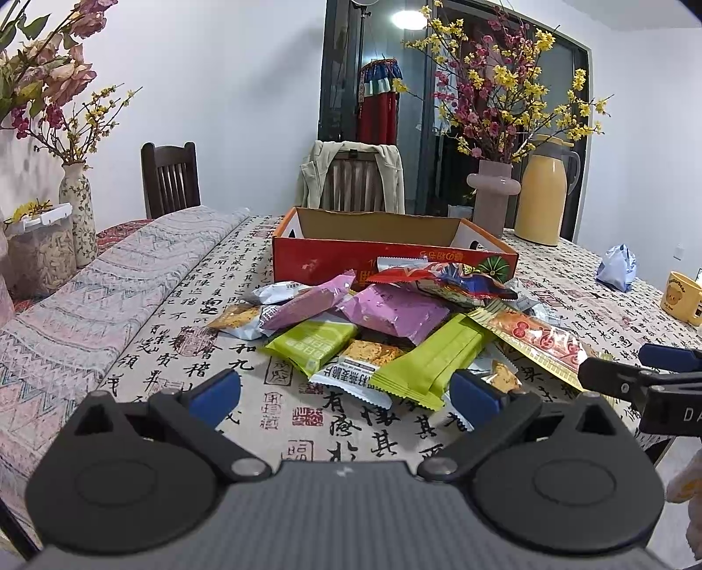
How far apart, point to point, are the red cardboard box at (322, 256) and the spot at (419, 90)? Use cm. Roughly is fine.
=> 239 cm
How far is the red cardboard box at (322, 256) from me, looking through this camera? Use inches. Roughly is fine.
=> 16 in
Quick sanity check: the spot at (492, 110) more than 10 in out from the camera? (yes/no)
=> yes
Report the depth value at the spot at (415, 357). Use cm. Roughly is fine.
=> 24 cm
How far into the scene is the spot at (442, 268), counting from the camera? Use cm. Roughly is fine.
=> 30 cm
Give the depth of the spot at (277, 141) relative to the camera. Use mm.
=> 1898 mm
